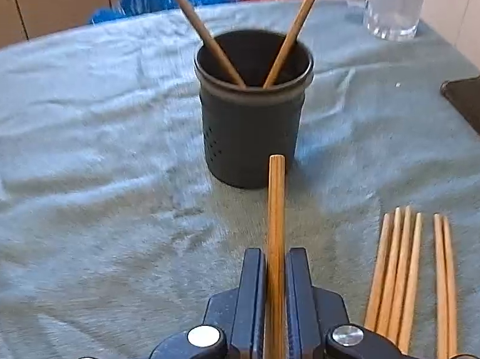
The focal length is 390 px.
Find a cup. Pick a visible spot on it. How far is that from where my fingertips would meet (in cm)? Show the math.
Where the fingertips would meet: at (275, 259), depth ≈ 13.1 cm
Cup: at (252, 126), depth ≈ 25.4 cm
Forward = object depth − fingertip depth = 25.4 − 13.1 = 12.3 cm
Right of the fingertips ≈ -1.5 cm
Down from the fingertips ≈ -5.7 cm
Total distance = √(forward² + right² + down²) = √(12.3² + (-1.5)² + (-5.7)²) = 13.6 cm
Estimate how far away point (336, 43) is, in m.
0.472
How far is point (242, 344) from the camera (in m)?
0.080
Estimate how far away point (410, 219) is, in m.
0.284
